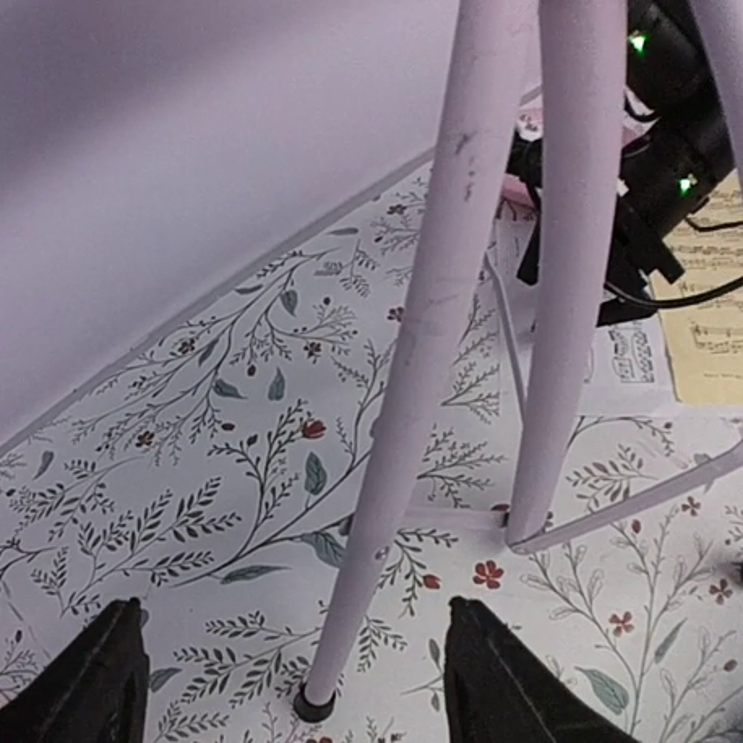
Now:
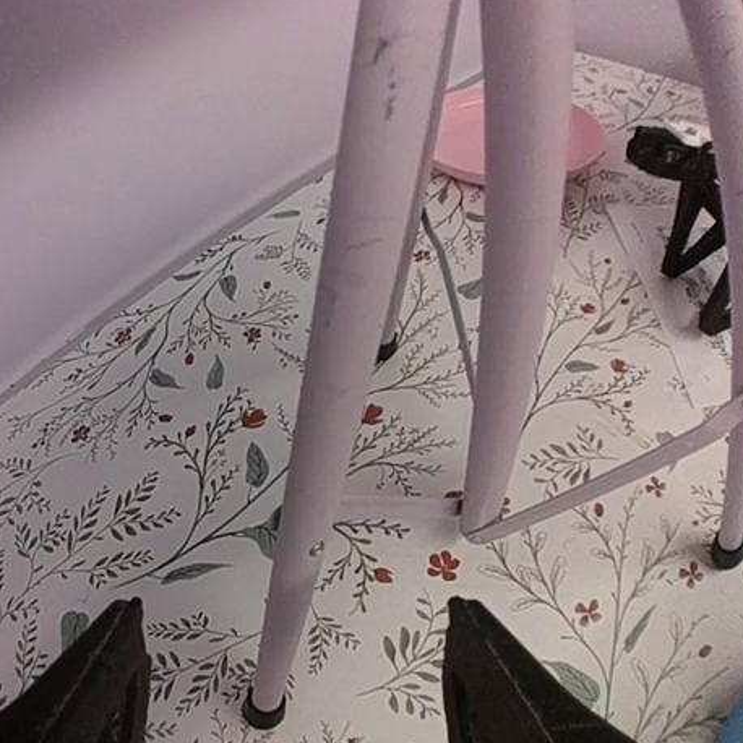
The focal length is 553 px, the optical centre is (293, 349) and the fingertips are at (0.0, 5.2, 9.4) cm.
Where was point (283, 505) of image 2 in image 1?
[355, 515]
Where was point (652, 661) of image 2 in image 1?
[680, 672]
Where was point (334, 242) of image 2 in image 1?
[417, 296]
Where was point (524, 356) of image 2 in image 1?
[572, 384]
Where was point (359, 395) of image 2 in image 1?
[427, 422]
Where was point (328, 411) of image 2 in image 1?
[402, 437]
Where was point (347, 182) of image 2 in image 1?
[430, 249]
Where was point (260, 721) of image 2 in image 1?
[310, 714]
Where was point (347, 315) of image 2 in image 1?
[425, 357]
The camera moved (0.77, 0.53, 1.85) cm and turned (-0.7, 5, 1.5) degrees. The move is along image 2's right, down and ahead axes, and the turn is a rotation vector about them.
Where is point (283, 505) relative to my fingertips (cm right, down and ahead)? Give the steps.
Match in image 1: (355, 515)
Lens distortion: too large to triangulate
Depth by eye: about 12.7 cm
Right of the camera = (x - centre x) * depth / focal length = (283 - 293) * 12.7 / 553 = -0.2 cm
Down from the camera = (y - centre y) * depth / focal length = (505 - 349) * 12.7 / 553 = 3.6 cm
From the fingertips = (right, down, depth) - fingertips = (-0.2, 3.6, 12.7) - (0.0, 5.2, 9.4) = (-0.2, -1.6, 3.3) cm
Between the fingers? no
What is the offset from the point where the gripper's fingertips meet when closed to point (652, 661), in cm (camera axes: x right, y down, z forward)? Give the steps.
Match in image 1: (680, 672)
Lens distortion: too large to triangulate
Depth by eye: about 19.8 cm
Right of the camera: about 17.3 cm
Down from the camera: about 15.0 cm
From the fingertips = (right, down, depth) - fingertips = (17.3, 15.0, 19.8) - (0.0, 5.2, 9.4) = (17.3, 9.8, 10.4) cm
Between the fingers? no
